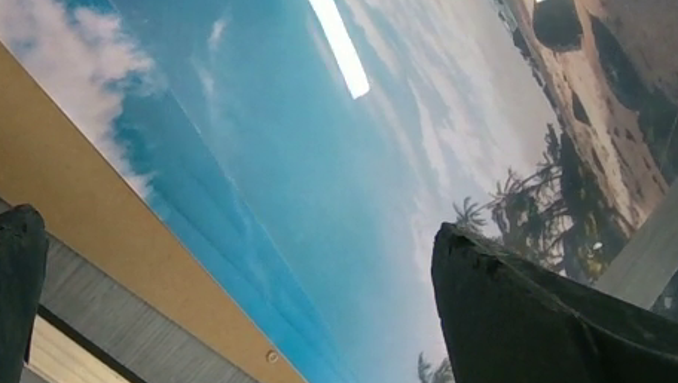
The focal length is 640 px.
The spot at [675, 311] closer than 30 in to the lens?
yes

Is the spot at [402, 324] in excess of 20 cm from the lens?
yes

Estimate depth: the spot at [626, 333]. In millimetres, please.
The depth is 89 mm.

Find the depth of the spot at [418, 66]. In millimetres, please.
It's 307 mm away.

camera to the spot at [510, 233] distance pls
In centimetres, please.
Roughly 34.7 cm from the viewpoint.

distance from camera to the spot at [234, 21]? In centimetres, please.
About 25.8 cm.

